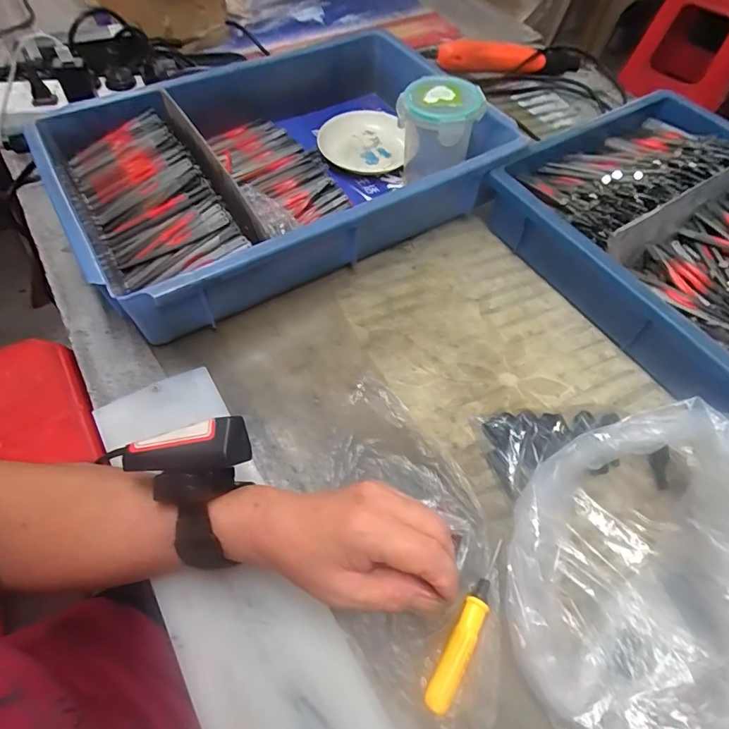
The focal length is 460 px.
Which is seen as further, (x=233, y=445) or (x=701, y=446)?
(x=701, y=446)

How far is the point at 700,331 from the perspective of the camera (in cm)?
39.3

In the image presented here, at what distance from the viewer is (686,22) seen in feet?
4.782

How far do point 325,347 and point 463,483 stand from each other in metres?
0.172

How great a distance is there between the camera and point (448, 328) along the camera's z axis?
0.442m

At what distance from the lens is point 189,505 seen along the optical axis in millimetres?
273

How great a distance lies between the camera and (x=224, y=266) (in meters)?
0.373

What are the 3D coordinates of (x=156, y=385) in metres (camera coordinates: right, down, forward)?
(-0.172, 0.017, 0.382)

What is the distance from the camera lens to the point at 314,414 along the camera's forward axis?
387 mm

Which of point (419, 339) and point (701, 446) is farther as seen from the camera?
point (419, 339)

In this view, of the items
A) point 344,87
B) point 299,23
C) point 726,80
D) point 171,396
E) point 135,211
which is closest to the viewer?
point 171,396

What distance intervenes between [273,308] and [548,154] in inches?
13.14

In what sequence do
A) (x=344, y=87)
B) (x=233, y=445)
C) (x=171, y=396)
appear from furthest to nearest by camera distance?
(x=344, y=87) → (x=171, y=396) → (x=233, y=445)

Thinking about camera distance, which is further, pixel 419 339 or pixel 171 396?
pixel 419 339

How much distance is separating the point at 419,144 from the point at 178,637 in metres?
0.489

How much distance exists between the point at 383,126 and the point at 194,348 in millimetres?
380

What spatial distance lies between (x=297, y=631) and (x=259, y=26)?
88.2 cm

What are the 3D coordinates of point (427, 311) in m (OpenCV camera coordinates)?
(0.062, -0.051, 0.452)

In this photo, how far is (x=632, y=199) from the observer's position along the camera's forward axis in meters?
0.440

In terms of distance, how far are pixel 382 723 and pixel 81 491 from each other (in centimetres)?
23.1

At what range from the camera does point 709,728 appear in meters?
0.252

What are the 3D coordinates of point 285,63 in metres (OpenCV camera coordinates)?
(-0.093, -0.353, 0.541)

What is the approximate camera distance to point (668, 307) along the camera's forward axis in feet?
1.275
